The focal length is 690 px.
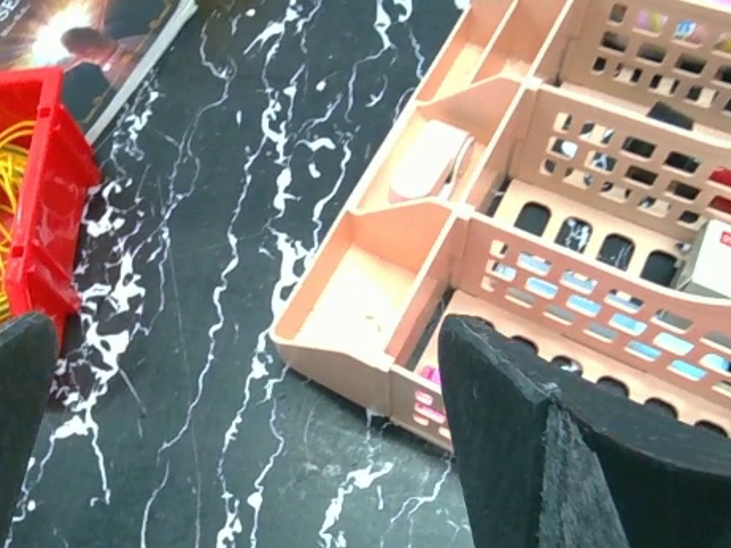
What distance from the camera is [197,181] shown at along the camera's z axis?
43.6cm

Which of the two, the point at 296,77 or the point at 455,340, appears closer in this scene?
the point at 455,340

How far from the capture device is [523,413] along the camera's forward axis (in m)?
0.10

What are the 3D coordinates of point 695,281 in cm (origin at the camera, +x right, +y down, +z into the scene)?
(14.9, 0.3, 33.6)

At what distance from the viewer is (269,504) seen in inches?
13.88

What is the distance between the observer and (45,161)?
1.172ft

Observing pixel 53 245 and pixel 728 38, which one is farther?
pixel 728 38

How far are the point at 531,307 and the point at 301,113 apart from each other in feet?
0.65

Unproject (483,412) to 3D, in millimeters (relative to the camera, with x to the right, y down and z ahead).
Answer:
(20, 24, 123)

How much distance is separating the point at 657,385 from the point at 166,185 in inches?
12.00

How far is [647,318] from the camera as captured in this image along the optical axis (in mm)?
322

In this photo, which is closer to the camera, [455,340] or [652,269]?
[455,340]

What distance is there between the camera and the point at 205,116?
0.46 metres

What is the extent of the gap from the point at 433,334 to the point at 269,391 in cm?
9.4

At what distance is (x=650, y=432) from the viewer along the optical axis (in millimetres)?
86

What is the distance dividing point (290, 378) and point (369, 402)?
49mm

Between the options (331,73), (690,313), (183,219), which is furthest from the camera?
(331,73)

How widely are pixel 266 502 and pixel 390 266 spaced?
14.6 centimetres

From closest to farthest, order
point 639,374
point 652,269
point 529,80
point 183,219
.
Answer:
point 529,80 → point 639,374 → point 652,269 → point 183,219

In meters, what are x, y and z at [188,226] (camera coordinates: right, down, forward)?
(-0.112, -0.030, 0.422)

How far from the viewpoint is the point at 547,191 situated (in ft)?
1.36

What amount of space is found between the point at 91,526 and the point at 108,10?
1.178 feet

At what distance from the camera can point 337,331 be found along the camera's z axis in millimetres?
387
